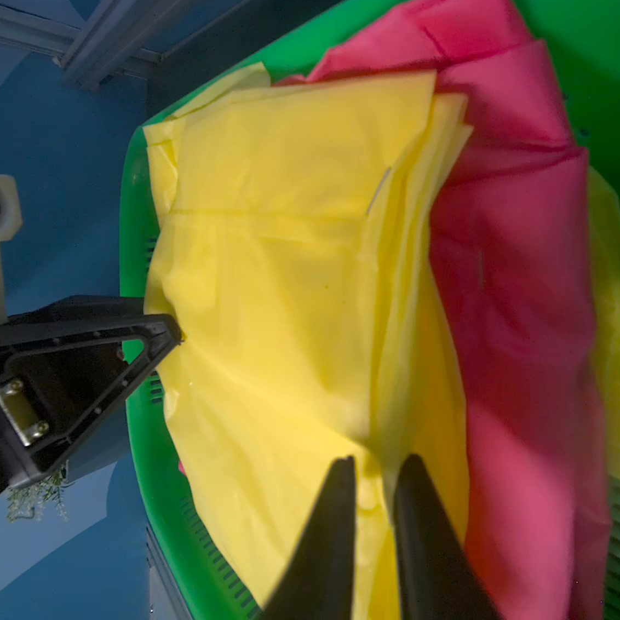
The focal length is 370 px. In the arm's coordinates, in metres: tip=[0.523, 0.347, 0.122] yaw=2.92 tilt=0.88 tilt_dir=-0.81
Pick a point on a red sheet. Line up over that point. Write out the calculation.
Red sheet: at (507, 251)
Going straight down, the gripper lands at: (362, 492)
Offset right in the picture: about 0.027 m
Offset up in the picture: about 0.058 m
Picture right, in the arm's axes = (cos(yaw), sin(yaw)) = (cos(2.92), sin(2.92)) = (-0.976, 0.220)
Picture up, in the arm's axes = (-sin(yaw), cos(yaw)) = (-0.220, -0.976)
Move = offset right * picture right + offset up * picture up = 0.027 * (-0.976, 0.220) + 0.058 * (-0.220, -0.976) = (-0.039, -0.051) m
Target = tip + move = (0.523, 0.347) + (-0.039, -0.051) = (0.484, 0.296) m
Length of the move = sqrt((-0.039)^2 + (-0.051)^2) = 0.064 m
Lined up before the move (within 0.02 m)? 0.064 >= 0.02, so no
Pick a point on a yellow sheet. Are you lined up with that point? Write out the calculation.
Yellow sheet: at (310, 372)
Going straight down, the gripper lands at: (362, 492)
Offset right in the picture: about -0.015 m
Offset up in the picture: about 0.027 m
Picture right, in the arm's axes = (cos(yaw), sin(yaw)) = (cos(2.92), sin(2.92)) = (-0.976, 0.220)
Picture up, in the arm's axes = (-sin(yaw), cos(yaw)) = (-0.220, -0.976)
Move = offset right * picture right + offset up * picture up = -0.015 * (-0.976, 0.220) + 0.027 * (-0.220, -0.976) = (0.009, -0.030) m
Target = tip + move = (0.523, 0.347) + (0.009, -0.030) = (0.532, 0.317) m
Length of the move = sqrt(0.009^2 + (-0.030)^2) = 0.031 m
Lined up (within 0.02 m)? 0.031 >= 0.02, so no
